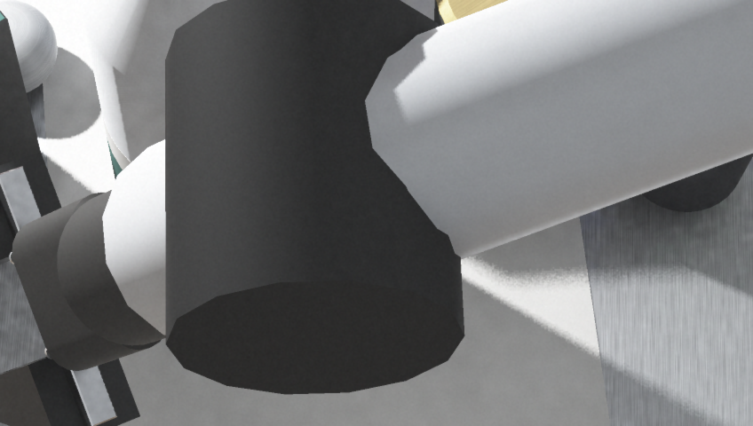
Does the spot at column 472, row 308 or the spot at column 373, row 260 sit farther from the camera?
the spot at column 472, row 308
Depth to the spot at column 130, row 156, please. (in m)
about 1.052 m
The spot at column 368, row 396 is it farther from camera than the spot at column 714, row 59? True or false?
true
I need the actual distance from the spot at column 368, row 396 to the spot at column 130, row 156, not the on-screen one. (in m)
about 0.187 m
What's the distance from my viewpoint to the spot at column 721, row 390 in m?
about 1.183 m
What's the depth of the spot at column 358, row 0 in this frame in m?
about 0.785 m
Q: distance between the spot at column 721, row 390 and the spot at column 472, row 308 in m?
about 0.112 m
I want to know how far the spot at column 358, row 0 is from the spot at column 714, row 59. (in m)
about 0.104 m
